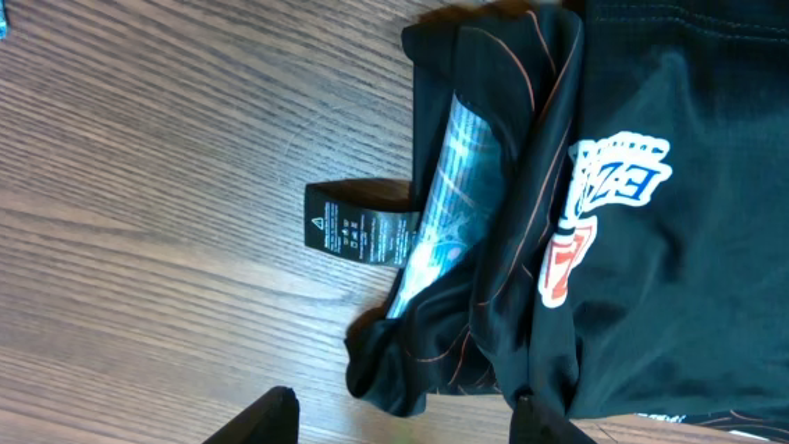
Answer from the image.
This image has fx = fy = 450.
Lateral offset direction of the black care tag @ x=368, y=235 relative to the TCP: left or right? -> left
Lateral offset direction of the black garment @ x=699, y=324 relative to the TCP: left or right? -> right
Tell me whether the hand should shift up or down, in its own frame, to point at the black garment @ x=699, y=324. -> It's down in the gripper's frame.
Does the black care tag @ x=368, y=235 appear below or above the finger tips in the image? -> In the image, the black care tag @ x=368, y=235 is above the finger tips.
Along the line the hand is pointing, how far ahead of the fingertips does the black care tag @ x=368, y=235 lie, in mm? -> Approx. 91 millimetres.
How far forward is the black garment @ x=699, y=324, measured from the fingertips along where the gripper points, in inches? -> Around 3.1 inches forward.
